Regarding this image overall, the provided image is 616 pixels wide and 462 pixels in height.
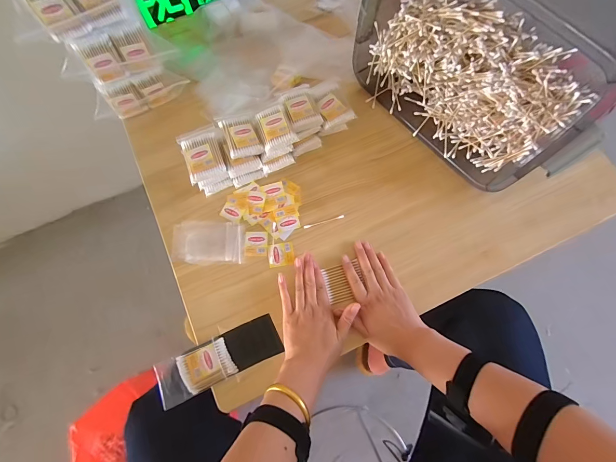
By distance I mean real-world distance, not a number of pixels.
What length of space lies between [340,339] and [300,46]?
563 millimetres

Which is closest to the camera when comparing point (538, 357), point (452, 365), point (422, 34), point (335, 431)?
point (452, 365)

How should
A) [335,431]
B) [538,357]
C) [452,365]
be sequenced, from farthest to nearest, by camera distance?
[335,431], [538,357], [452,365]

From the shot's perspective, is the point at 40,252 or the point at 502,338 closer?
the point at 502,338

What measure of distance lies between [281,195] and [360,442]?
29.51 inches

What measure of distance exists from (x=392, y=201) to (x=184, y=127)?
42.4 centimetres

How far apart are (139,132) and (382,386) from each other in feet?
2.91

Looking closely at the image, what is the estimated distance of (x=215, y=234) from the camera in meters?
0.52

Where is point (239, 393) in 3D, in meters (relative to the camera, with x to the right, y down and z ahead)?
(-0.105, 0.250, 0.465)

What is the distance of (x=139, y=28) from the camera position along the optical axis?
0.49 meters

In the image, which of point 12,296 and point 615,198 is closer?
point 615,198

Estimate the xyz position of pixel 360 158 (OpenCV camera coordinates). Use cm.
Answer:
(9.6, -13.4, 55.4)

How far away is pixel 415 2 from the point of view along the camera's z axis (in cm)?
50.8

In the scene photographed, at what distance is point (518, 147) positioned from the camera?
0.50m

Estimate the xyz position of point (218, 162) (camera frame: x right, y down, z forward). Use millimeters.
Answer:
(-144, -110, 489)

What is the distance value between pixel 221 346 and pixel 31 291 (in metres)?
0.86

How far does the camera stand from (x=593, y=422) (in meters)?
0.25

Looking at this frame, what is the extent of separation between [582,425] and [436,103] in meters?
0.49

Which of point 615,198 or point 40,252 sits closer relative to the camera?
point 615,198

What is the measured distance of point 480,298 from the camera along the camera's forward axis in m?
0.50

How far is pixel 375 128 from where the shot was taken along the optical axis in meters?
0.56

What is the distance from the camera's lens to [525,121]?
479mm

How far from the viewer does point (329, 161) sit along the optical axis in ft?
1.84
